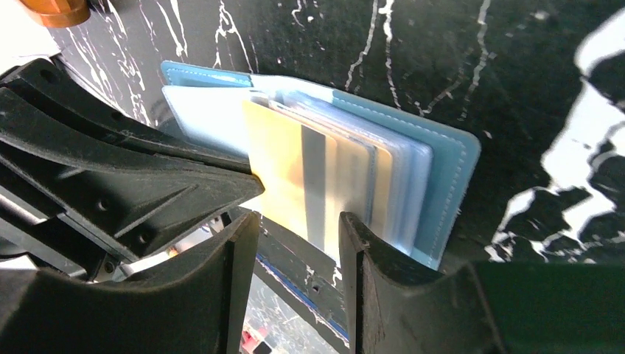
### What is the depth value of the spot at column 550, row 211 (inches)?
Around 3.8 in.

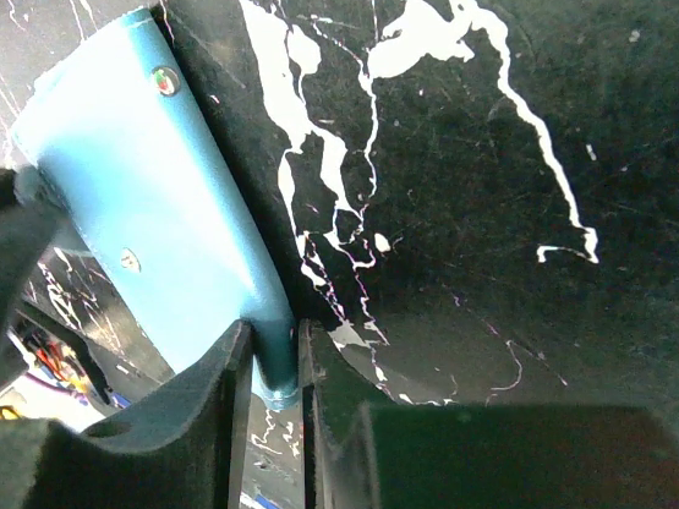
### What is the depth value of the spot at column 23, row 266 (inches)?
Around 6.0 in.

